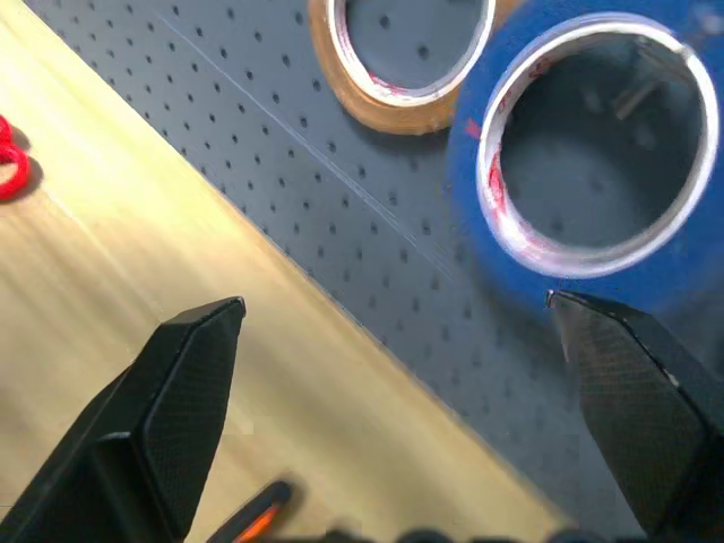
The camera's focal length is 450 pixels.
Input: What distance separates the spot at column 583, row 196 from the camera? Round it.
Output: ~17 cm.
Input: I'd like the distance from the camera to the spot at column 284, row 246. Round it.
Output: ~32 cm.
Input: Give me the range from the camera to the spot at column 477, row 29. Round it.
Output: ~17 cm.
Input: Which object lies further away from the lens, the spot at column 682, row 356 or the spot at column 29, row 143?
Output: The spot at column 29, row 143.
